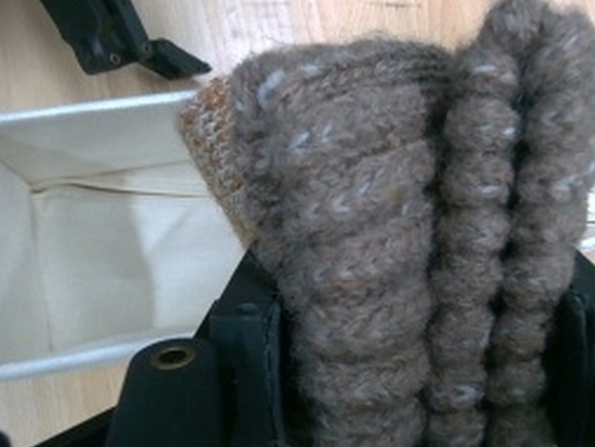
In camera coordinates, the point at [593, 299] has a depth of 7.1 centimeters.
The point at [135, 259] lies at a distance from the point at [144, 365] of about 24.2 centimeters.
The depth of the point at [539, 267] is 7.1 centimeters.
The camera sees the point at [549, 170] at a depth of 6.8 centimeters.
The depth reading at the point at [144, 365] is 6.9 centimeters.
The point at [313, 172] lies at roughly 7.1 centimeters from the camera.
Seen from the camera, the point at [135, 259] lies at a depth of 30.1 centimeters.
